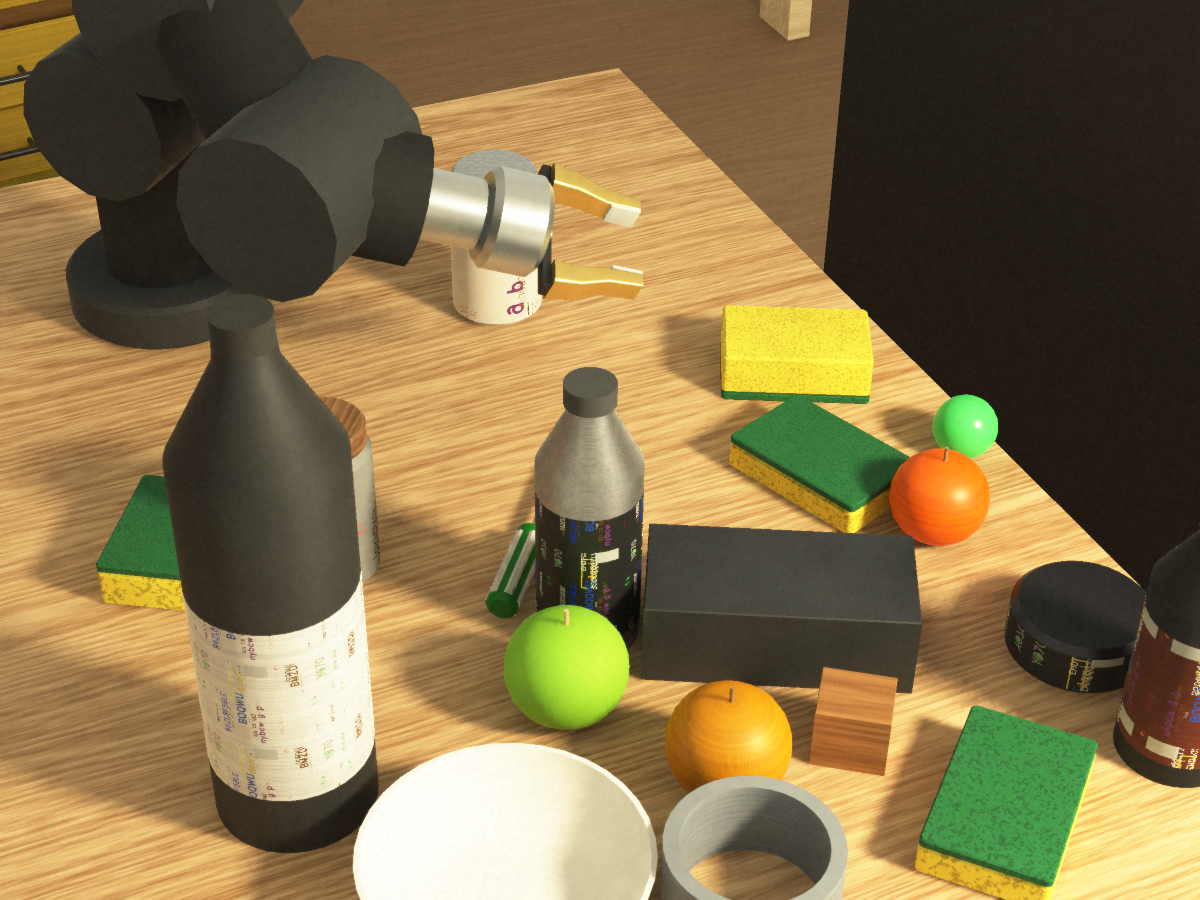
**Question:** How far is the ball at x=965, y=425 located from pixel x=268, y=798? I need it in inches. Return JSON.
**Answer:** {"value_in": 20.9}

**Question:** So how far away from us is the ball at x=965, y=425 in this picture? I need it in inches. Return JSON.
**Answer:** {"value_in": 50.3}

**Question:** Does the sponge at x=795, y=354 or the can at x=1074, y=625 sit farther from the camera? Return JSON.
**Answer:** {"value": "sponge"}

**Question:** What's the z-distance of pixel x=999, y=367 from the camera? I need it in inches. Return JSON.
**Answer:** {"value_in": 69.1}

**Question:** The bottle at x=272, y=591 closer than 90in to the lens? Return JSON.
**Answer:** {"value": true}

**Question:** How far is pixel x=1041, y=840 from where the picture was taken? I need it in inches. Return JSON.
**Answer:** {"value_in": 39.7}

